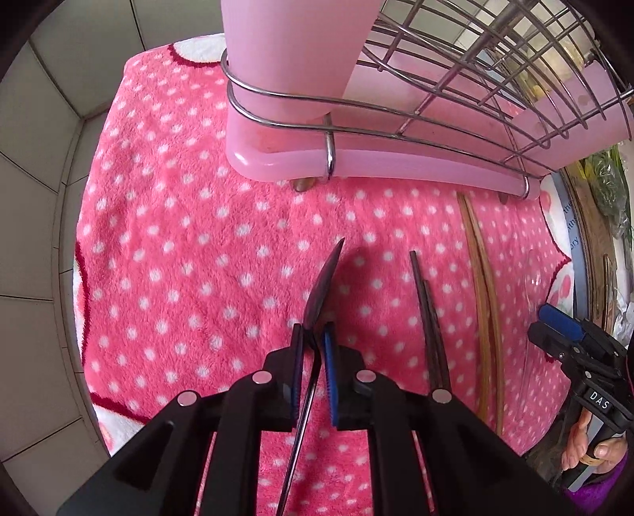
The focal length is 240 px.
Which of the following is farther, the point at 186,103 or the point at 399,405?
the point at 186,103

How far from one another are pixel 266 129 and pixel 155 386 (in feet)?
0.486

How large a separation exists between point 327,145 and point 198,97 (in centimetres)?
11.4

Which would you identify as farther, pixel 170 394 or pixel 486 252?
pixel 486 252

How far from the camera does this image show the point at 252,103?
0.289 feet

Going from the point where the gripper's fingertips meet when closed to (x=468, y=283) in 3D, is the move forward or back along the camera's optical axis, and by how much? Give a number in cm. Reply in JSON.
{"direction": "forward", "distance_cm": 2.1}

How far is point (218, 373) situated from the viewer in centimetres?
11.4

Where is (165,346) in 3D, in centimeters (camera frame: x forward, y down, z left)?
(11.0, 4.2, 8.1)

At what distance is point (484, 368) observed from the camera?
145mm

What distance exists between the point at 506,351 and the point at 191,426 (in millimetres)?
228

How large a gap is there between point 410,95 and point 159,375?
23.1 centimetres

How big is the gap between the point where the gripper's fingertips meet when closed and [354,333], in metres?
0.023

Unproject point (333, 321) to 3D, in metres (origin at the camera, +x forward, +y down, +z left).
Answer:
(0.131, 0.028, -0.010)

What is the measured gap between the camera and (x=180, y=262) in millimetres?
119

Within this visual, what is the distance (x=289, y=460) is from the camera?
0.115 m

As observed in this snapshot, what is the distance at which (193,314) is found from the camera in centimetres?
11.6

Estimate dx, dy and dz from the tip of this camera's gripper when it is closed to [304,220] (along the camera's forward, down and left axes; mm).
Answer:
(5, -62, 6)

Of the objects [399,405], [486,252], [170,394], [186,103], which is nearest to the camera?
[399,405]

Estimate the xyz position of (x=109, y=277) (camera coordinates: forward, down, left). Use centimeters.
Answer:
(10.6, 0.5, 12.1)

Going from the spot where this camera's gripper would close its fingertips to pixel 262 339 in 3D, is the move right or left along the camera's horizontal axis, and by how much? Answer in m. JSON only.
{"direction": "left", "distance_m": 0.027}

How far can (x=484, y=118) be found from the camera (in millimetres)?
141

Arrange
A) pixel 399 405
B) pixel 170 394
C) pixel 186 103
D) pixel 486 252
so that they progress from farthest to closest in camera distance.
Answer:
1. pixel 486 252
2. pixel 186 103
3. pixel 170 394
4. pixel 399 405

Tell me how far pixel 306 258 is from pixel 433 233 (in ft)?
0.293

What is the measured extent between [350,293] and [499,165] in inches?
5.66

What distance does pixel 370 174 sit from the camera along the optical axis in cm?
11.8

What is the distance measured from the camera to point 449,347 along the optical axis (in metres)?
0.143

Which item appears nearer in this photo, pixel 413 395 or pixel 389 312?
pixel 413 395
